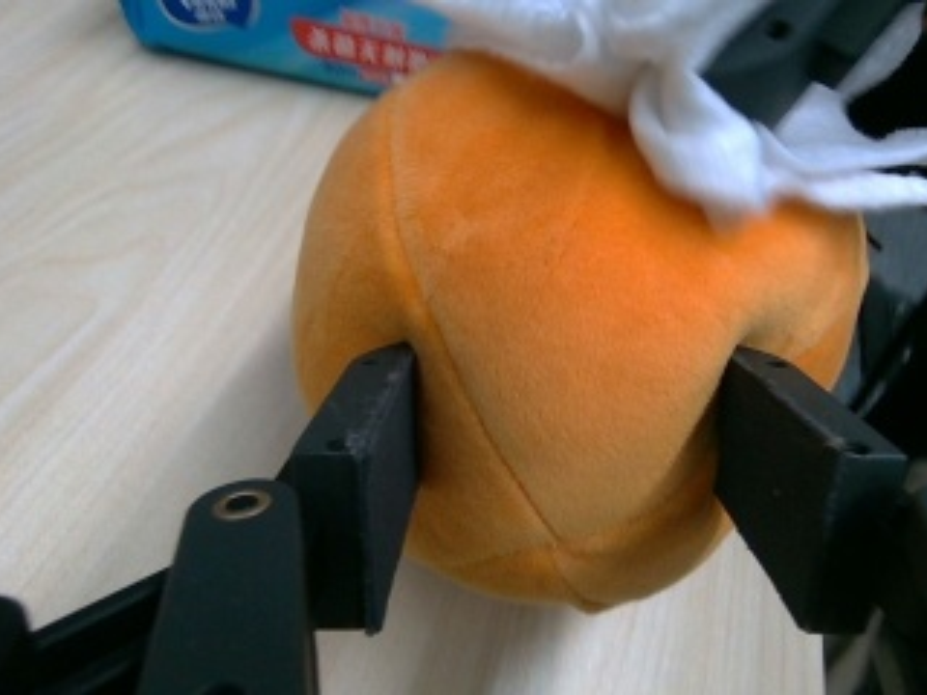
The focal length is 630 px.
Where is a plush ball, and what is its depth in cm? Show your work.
Pixel: (502, 250)
Endpoints: (449, 574), (636, 147)
Apparent size = sqrt((636 - 449)**2 + (574 - 147)**2) = 466 px
Real size ~ 7.1 cm
Depth = focal length * real size / apparent size = 630 * 7.1 / 466 = 9.6 cm
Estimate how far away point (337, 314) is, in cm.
9.5
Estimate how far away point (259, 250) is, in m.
0.210
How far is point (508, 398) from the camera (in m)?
0.090
